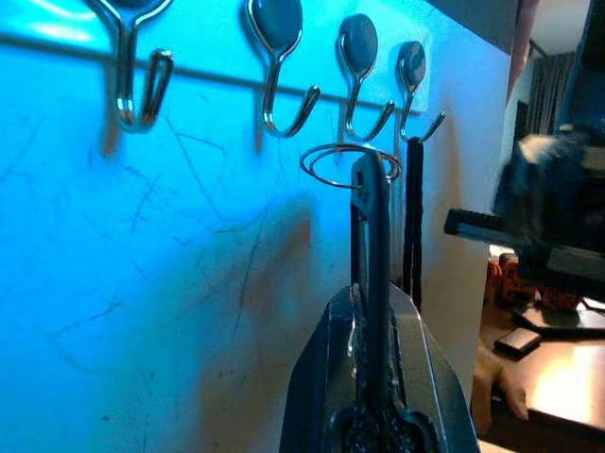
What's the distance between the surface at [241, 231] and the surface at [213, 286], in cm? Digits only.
1.8

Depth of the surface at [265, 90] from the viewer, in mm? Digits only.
111

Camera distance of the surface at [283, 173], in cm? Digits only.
12.4

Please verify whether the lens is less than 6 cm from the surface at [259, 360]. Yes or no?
No

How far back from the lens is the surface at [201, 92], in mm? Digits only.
98

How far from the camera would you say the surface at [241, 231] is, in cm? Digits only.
11.6

